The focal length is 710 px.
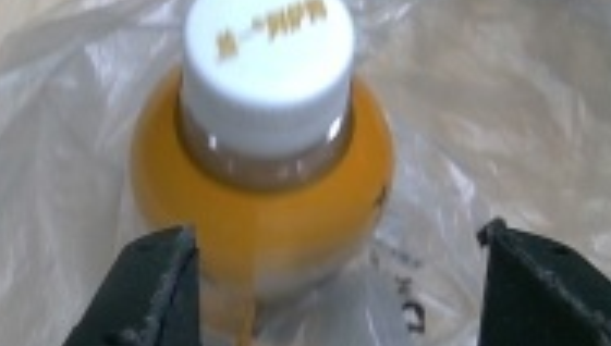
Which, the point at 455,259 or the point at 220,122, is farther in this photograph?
the point at 455,259

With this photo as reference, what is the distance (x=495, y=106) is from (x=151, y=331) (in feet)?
0.849

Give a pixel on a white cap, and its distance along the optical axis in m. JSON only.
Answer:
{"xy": [269, 34], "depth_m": 0.121}

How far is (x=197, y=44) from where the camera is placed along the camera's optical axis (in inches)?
4.69

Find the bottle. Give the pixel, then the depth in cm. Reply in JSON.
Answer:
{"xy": [269, 174], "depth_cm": 13.5}

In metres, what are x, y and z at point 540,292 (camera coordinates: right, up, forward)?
(0.029, -0.015, 0.086)

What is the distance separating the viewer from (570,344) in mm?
79

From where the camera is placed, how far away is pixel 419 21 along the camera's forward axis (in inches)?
12.63

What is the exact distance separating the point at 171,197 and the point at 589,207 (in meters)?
0.204

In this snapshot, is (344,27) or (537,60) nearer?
(344,27)

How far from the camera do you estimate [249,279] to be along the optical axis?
5.89 inches

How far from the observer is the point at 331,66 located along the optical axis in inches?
4.74

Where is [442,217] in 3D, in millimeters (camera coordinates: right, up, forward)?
(50, -17, 264)

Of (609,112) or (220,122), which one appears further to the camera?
(609,112)

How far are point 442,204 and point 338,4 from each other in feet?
0.497

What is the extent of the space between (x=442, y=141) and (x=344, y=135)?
6.41 inches

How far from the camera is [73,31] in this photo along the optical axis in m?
0.252

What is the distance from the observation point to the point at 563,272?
87 millimetres

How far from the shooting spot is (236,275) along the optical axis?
14.8cm
